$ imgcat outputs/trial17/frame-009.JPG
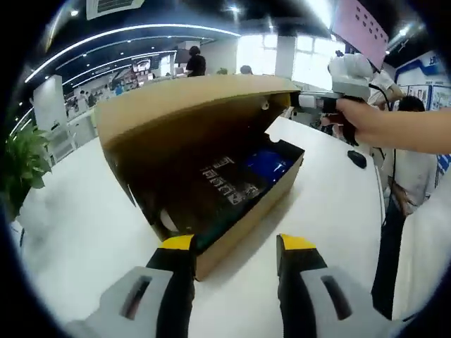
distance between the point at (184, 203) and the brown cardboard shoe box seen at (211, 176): 68 millimetres.
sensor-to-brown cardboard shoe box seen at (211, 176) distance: 247 millimetres.
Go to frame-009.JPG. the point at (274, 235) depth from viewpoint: 233 millimetres.
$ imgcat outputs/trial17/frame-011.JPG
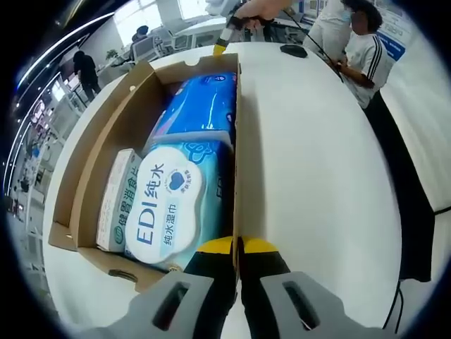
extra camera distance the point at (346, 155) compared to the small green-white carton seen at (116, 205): 70 millimetres.
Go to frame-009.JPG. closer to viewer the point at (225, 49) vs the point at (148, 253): The point at (148, 253).
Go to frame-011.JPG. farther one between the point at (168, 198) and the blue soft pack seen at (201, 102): The blue soft pack seen at (201, 102).
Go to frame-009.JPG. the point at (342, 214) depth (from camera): 256 millimetres.
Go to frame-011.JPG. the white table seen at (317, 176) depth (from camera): 175 millimetres.
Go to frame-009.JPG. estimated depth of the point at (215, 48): 4445 millimetres.
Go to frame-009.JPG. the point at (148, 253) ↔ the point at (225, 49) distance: 6336 millimetres.
